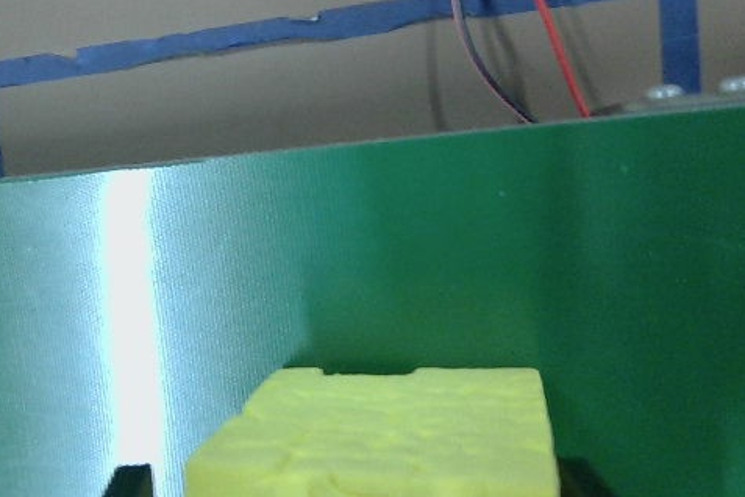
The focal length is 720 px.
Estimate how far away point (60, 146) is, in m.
0.27
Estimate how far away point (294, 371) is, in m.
0.18
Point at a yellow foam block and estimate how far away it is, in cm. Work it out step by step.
Pixel: (349, 485)
Opposite edges: (186, 483), (556, 483)
Size in pixels = 556 - 186 = 370 px
Physical size ≈ 6.3 cm
Depth = focal length * physical size / size in pixels = 720 * 6.3 / 370 = 12.3 cm
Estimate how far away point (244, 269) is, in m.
0.18
